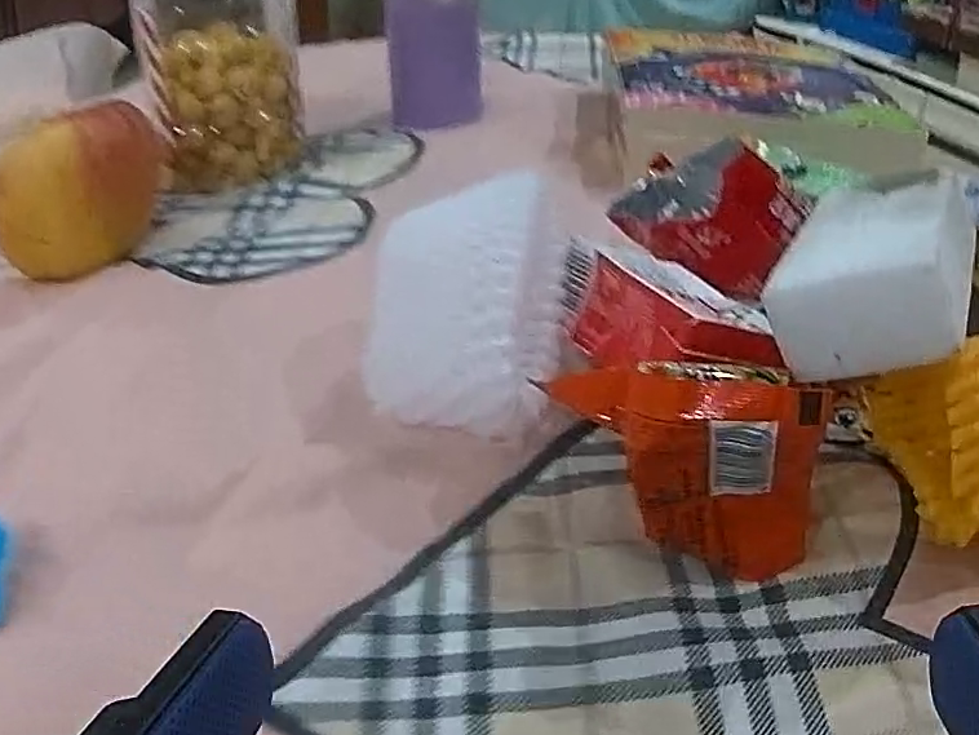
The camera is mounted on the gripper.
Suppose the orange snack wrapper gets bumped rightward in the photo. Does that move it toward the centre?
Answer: no
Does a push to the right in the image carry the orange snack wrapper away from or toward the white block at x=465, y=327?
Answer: away from
